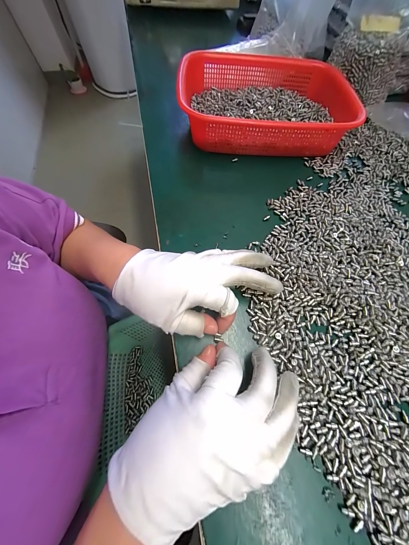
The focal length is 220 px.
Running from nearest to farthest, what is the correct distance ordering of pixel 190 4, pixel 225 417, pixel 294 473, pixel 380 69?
pixel 225 417 → pixel 294 473 → pixel 380 69 → pixel 190 4

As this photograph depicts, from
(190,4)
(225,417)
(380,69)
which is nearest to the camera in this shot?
(225,417)

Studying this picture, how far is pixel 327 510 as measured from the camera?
19.4cm

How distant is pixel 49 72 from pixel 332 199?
2.74 meters

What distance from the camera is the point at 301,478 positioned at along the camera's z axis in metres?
0.20

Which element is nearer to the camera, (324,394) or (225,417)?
(225,417)

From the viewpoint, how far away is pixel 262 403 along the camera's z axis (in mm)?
172

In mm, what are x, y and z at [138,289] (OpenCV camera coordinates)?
(-57, 11, 210)

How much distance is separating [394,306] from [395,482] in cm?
15.1

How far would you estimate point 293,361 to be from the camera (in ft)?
0.74

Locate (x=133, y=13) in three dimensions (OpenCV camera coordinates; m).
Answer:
(-0.217, -0.810, 0.604)

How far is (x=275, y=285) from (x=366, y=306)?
0.11 meters

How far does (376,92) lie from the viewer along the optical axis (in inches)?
13.85

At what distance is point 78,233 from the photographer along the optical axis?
300 millimetres

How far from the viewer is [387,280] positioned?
0.26 m

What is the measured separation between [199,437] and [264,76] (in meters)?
0.55

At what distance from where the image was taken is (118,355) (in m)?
0.41

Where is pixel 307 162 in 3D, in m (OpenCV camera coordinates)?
(0.178, -0.192, 0.340)

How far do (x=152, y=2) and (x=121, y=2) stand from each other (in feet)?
4.35

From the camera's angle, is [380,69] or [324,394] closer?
[324,394]

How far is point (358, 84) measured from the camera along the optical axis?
348 mm

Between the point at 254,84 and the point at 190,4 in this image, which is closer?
the point at 254,84

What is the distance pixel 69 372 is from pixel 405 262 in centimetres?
39.7
